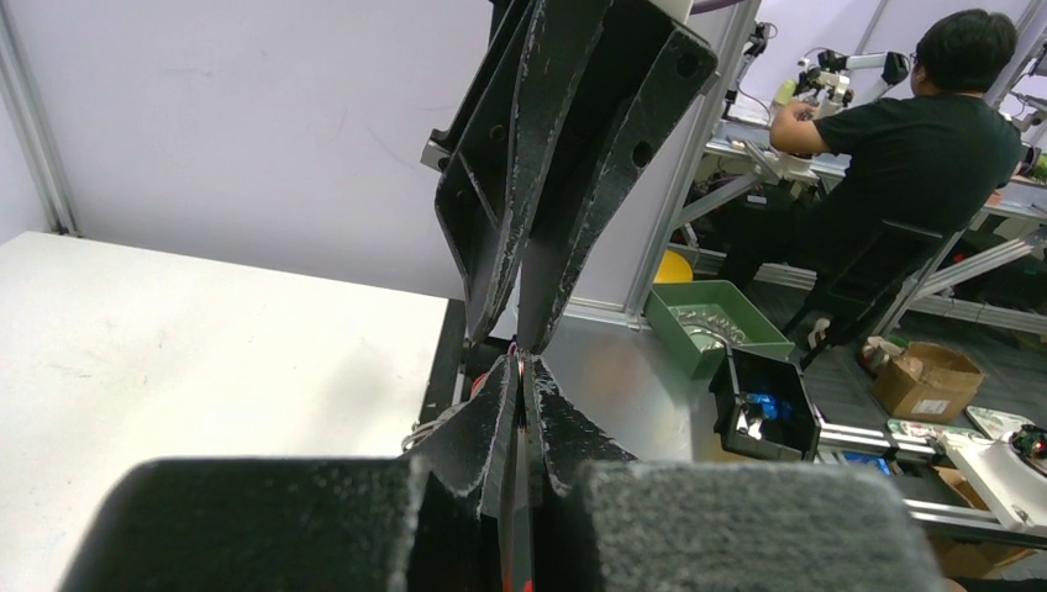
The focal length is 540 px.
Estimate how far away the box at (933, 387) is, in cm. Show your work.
Physical size ≈ 37.7 cm
Endpoints: (886, 364), (966, 404)
Size in the image = √((966 - 886)² + (404 - 364)²) = 89 px
Distance from the camera = focal length · physical size / size in the image = 540 · 37.7 / 89 = 228.7 cm
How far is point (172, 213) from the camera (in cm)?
92.2
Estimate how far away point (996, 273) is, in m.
2.870
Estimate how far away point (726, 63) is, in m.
0.744
